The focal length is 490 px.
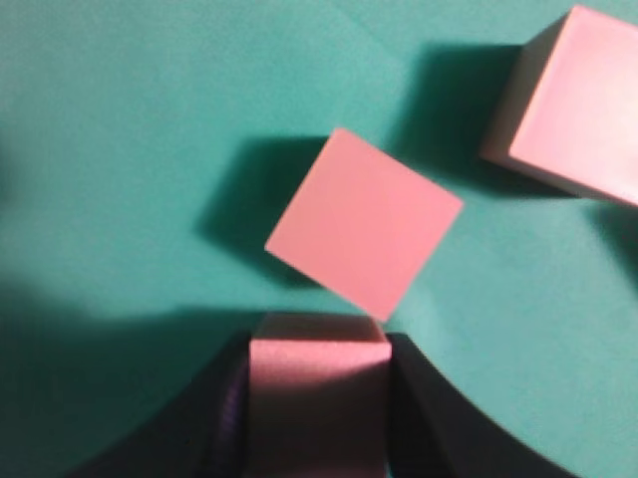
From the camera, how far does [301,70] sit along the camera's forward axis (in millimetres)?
127

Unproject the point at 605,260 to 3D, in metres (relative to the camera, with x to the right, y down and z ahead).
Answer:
(0.073, 0.010, 0.126)

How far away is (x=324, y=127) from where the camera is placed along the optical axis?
129 mm

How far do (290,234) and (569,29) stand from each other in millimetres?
67

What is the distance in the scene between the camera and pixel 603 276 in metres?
0.126

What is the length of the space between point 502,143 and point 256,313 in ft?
0.251

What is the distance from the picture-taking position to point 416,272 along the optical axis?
0.101 meters

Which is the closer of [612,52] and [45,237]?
[612,52]

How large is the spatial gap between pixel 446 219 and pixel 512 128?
0.076ft

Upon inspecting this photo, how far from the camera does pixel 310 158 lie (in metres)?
0.129

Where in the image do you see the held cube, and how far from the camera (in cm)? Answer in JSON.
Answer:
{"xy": [317, 393], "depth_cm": 10.2}

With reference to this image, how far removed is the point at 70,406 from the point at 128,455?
9.0 cm

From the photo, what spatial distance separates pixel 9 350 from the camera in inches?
5.61

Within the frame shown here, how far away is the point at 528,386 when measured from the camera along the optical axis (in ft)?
0.429

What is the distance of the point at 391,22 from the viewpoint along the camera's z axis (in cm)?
12.5

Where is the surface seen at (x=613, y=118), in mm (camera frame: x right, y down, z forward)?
(56, -20, 95)

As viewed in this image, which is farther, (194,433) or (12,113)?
(12,113)
